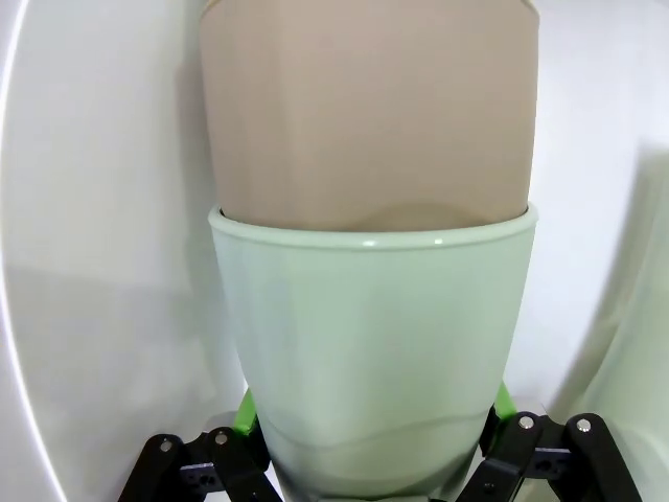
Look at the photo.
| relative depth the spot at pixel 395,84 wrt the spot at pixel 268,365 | -2.4 cm |
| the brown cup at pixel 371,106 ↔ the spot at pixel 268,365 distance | 5.4 cm |
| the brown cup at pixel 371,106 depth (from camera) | 5.4 cm |
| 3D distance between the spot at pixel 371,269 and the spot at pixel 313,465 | 5.8 cm |
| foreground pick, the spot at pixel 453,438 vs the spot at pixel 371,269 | the spot at pixel 371,269 |
